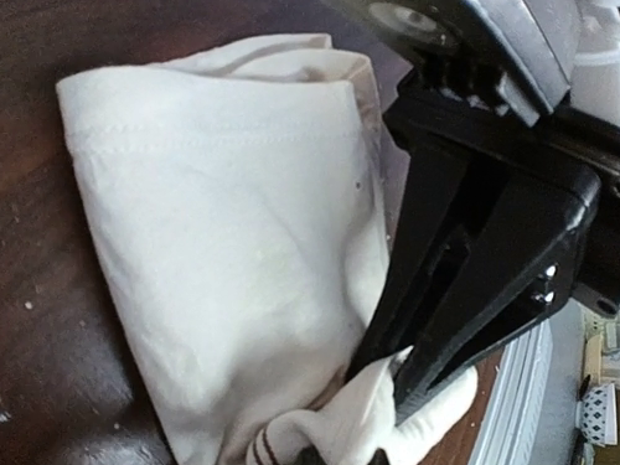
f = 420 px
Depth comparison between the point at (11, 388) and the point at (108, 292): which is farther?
the point at (108, 292)
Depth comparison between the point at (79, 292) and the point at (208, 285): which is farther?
the point at (208, 285)
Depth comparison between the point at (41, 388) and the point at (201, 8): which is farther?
the point at (201, 8)
